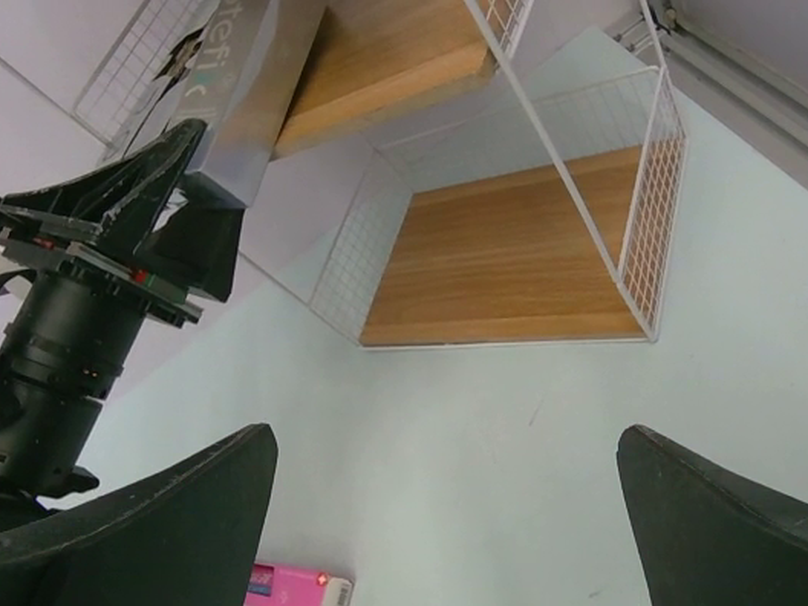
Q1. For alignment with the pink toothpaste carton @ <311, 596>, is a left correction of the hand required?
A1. yes

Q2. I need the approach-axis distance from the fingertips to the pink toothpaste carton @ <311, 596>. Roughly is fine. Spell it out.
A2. seven centimetres

